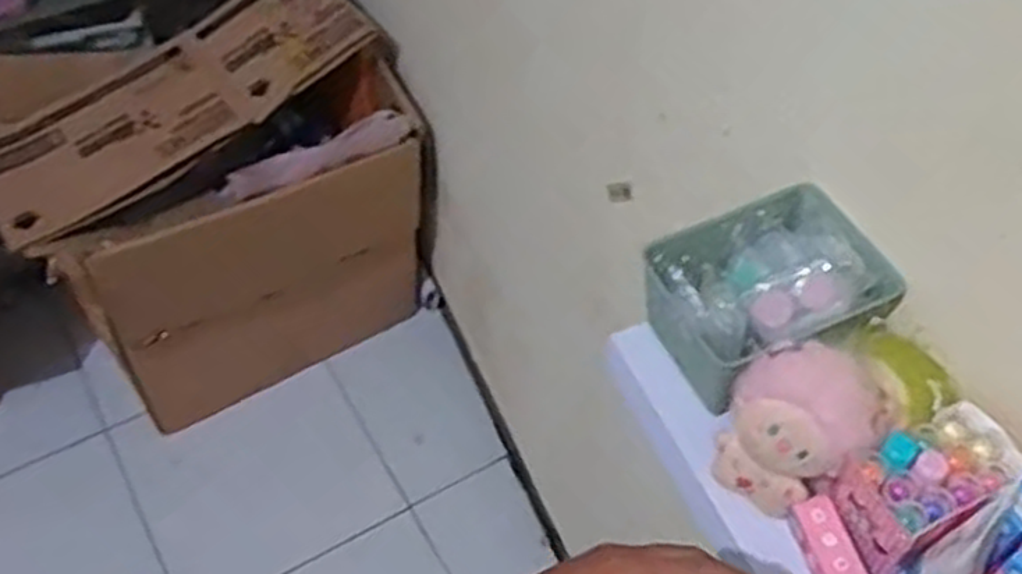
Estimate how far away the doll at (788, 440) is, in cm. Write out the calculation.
Edge pixels: (716, 480), (861, 364)
Physical span ~ 11.3 cm
Span in the image = sqrt((861 - 716)**2 + (480 - 364)**2) = 186 px
Focal length ~ 970 px
Distance = focal length * physical span / span in the image = 970 * 11.3 / 186 = 58.9 cm
